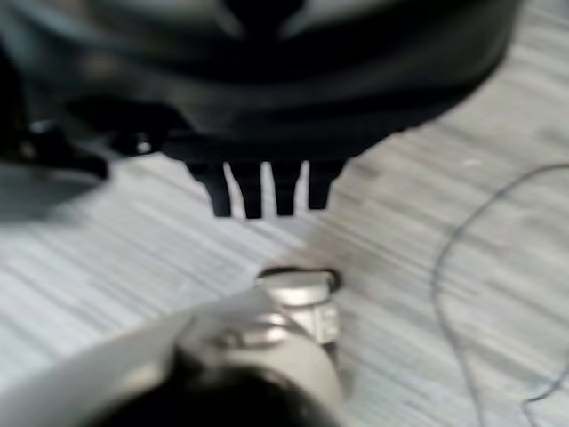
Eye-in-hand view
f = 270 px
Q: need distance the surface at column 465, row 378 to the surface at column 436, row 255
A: They're about 24.1cm apart.
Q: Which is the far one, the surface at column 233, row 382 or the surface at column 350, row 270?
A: The farther one is the surface at column 350, row 270.
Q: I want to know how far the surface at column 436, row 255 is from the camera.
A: Roughly 56.0cm.
